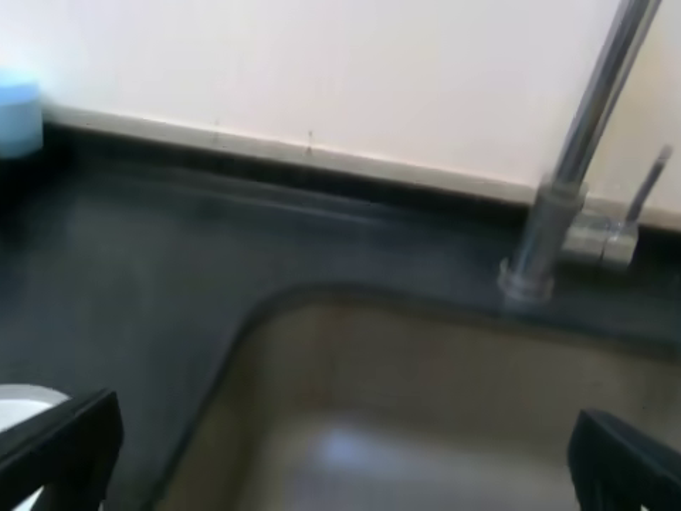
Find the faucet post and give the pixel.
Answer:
[561, 213]

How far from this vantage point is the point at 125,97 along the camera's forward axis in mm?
471

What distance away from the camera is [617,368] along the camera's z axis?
33.3cm

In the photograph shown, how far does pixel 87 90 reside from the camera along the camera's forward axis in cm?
47.3

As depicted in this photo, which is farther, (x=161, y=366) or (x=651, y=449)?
(x=161, y=366)

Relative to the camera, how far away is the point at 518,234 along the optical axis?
0.47 meters

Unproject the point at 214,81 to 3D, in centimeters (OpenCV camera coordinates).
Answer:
(-12.1, -16.8, 45.1)

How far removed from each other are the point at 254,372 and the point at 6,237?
248mm

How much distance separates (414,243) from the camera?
43.3 centimetres

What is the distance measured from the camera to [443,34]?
0.40 m

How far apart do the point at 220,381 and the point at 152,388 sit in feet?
0.13

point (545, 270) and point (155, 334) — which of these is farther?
point (545, 270)

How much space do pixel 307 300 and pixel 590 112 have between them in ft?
0.80

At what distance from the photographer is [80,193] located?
1.466ft

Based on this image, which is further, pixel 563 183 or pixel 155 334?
pixel 563 183

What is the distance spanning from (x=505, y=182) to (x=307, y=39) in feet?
0.77

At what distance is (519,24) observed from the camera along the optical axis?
0.39m

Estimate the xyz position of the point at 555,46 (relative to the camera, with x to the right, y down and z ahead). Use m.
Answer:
(0.183, -0.178, 0.393)
